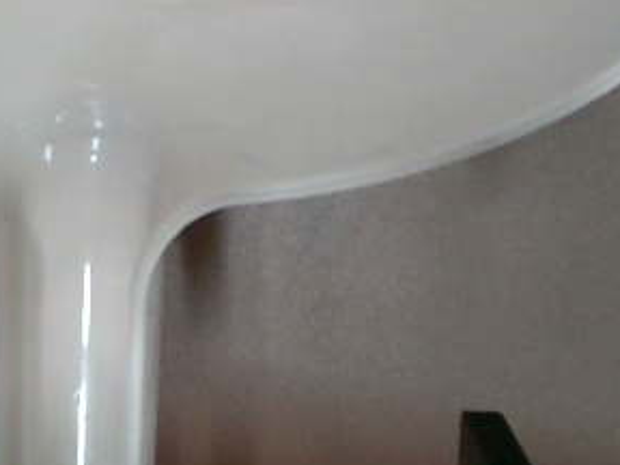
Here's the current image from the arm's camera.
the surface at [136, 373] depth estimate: 14.6 cm
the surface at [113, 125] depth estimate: 14.8 cm
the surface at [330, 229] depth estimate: 20.6 cm
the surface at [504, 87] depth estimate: 13.4 cm
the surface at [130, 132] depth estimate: 14.8 cm
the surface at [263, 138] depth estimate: 14.5 cm
